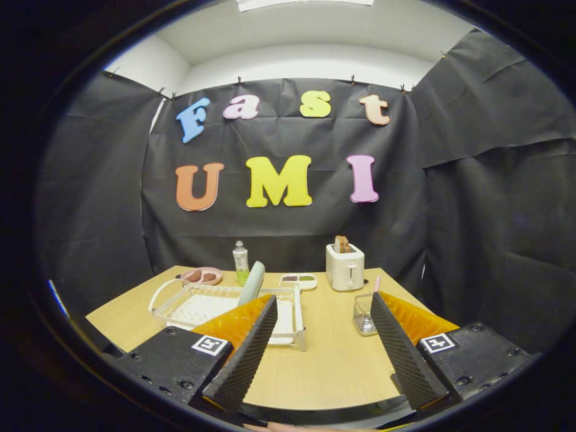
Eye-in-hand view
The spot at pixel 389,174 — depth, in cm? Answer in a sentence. The distance from the camera to the spot at pixel 389,174 is 96.7 centimeters.
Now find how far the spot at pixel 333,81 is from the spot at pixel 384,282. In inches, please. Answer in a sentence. The actual distance between the spot at pixel 384,282 and the spot at pixel 333,81 is close to 54.6 inches.
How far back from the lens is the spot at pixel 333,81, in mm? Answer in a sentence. Along the camera's viewing axis, the spot at pixel 333,81 is 955 millimeters out.
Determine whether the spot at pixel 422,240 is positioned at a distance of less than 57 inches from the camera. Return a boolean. true
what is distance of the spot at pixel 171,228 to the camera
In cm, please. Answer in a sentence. From where the picture was taken, the spot at pixel 171,228 is about 101.4 centimeters away.
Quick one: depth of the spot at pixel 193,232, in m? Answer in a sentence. In camera coordinates, the spot at pixel 193,232 has a depth of 1.016 meters.
